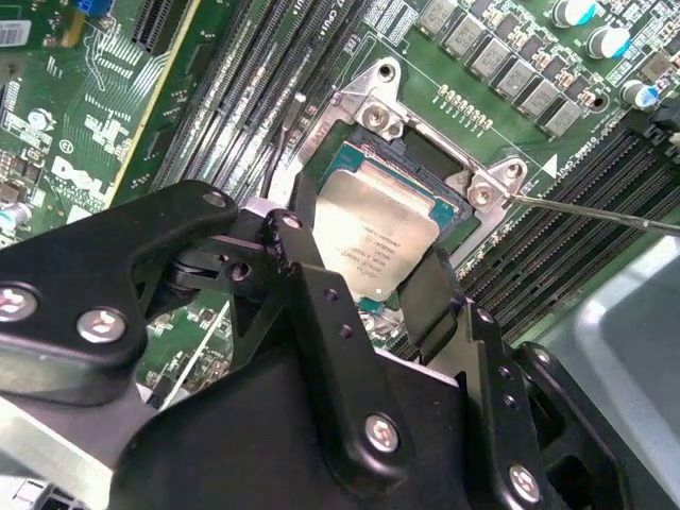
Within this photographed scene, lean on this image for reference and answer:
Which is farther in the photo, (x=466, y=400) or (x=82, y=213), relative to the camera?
(x=82, y=213)

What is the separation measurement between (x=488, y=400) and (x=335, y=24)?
11.5 cm

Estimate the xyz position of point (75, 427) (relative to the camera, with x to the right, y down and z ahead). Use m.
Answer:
(-0.035, 0.023, 0.055)

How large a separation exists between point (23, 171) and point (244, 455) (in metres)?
0.162

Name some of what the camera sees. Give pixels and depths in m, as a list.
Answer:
- open socket (420, 159): 0.148 m
- thin socket lever (601, 214): 0.113 m
- cpu (373, 236): 0.144 m

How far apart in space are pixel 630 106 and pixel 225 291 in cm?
14.0

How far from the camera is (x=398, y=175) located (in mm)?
139

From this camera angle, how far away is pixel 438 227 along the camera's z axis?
14.2 centimetres

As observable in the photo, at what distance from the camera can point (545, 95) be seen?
12.9cm

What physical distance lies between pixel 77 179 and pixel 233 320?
0.104 meters

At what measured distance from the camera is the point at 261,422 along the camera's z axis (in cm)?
6.2

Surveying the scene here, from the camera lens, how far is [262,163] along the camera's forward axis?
0.153 m

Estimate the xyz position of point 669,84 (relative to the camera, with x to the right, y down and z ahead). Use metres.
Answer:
(0.105, -0.053, 0.132)

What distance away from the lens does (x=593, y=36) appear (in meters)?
0.126

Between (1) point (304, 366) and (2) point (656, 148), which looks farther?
(2) point (656, 148)

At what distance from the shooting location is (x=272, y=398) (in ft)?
0.219

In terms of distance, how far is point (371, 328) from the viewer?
181 mm

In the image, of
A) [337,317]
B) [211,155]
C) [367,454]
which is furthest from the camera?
[211,155]
